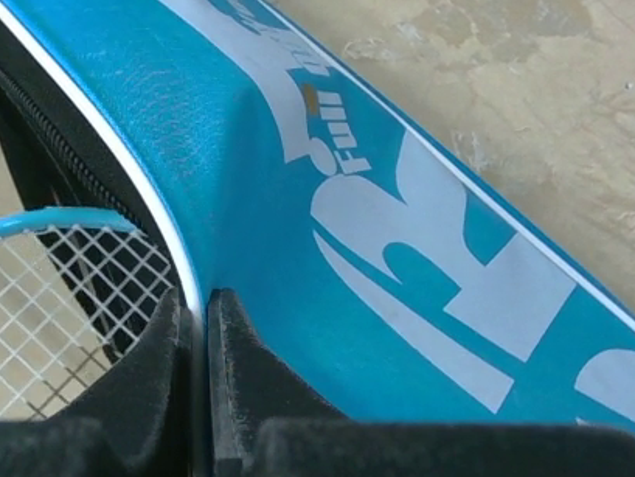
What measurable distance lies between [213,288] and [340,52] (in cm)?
24.8

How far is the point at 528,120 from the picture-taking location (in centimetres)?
33.0

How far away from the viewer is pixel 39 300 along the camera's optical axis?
35.8cm

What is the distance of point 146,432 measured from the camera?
0.07 m

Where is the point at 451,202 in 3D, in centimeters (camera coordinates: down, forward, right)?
(-1.4, 27.9, 5.1)

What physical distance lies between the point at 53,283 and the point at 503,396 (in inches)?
9.56

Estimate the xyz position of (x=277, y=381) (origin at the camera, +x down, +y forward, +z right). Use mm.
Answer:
(19, 92, -6)

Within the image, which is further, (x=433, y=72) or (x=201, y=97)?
(x=433, y=72)

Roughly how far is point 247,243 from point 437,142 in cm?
17.7

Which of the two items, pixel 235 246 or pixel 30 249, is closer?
pixel 235 246

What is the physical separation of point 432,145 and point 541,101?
62 millimetres

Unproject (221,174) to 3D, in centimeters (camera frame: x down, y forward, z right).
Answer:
(-1.5, 15.7, -2.3)

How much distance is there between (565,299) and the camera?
0.916 ft

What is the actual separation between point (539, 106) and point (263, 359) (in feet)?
0.88

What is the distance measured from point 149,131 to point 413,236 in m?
0.12

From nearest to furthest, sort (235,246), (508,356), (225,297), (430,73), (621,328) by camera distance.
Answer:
1. (225,297)
2. (235,246)
3. (508,356)
4. (621,328)
5. (430,73)

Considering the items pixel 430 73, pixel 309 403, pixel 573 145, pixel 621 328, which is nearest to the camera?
pixel 309 403

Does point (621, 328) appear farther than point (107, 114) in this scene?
Yes

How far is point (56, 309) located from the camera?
1.153 ft

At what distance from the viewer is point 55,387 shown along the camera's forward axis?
342 millimetres

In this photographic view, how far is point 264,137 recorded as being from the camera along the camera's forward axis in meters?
0.18

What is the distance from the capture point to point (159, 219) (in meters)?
0.14

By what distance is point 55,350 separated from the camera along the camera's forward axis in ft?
1.14
